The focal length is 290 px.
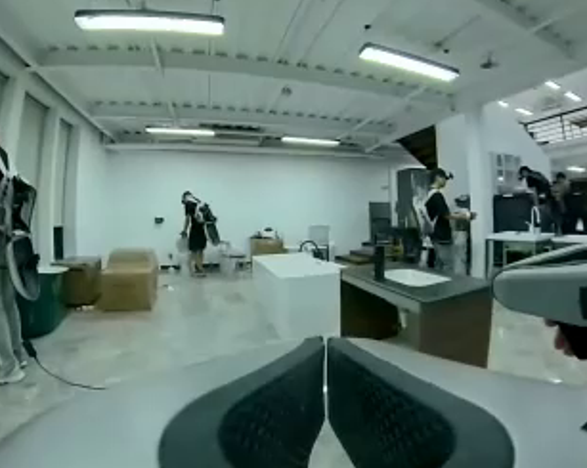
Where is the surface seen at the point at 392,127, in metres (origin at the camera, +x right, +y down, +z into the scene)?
(1.888, -2.026, 4.977)

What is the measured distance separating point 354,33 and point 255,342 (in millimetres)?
3285

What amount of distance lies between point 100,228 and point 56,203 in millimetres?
1339

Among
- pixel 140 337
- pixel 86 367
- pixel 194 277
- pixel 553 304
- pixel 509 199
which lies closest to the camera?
pixel 553 304

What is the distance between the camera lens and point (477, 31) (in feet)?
7.206

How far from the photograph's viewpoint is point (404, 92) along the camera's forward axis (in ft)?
12.127

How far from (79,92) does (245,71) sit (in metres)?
2.834

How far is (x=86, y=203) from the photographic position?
467.6cm

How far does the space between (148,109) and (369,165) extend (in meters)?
4.659

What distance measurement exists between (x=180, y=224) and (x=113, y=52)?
3.580 metres

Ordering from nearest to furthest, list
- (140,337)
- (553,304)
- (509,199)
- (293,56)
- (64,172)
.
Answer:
(553,304), (140,337), (293,56), (509,199), (64,172)

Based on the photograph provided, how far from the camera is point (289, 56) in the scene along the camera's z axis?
10.052 ft

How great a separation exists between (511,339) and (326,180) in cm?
468.5

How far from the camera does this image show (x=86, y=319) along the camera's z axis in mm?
2981

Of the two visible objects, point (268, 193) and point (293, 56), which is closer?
point (293, 56)

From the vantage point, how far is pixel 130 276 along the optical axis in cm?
343.3

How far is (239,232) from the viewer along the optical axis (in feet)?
19.227

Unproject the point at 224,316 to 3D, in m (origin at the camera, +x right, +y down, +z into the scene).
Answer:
(-0.817, 0.982, 3.365)

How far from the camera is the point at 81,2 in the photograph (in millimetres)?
1770

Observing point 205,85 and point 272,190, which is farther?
point 272,190

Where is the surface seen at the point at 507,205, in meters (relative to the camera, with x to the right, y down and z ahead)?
(3.165, -0.351, 3.566)

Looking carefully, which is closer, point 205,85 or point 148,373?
point 148,373

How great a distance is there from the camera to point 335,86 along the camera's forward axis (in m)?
3.454
